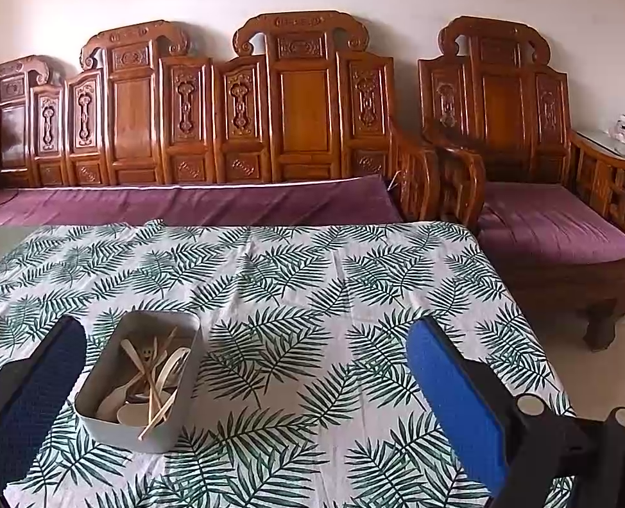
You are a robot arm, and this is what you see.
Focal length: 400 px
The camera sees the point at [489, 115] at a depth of 54 in.
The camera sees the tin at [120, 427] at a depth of 14 in.
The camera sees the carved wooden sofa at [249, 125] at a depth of 56 in.
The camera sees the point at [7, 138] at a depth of 57 in.
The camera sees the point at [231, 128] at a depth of 56 in.
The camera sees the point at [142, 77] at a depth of 54 in.
